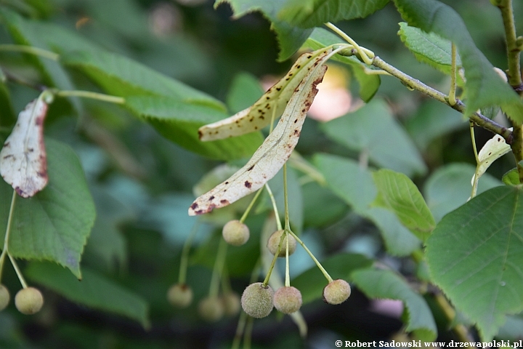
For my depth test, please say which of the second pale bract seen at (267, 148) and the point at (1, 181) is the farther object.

The point at (1, 181).

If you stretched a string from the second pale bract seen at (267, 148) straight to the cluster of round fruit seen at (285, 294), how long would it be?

3.5 cm.

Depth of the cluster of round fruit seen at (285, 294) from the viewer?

19.4 cm.

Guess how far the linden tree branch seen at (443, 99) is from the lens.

19.6 cm.

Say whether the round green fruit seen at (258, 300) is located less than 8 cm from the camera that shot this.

No.

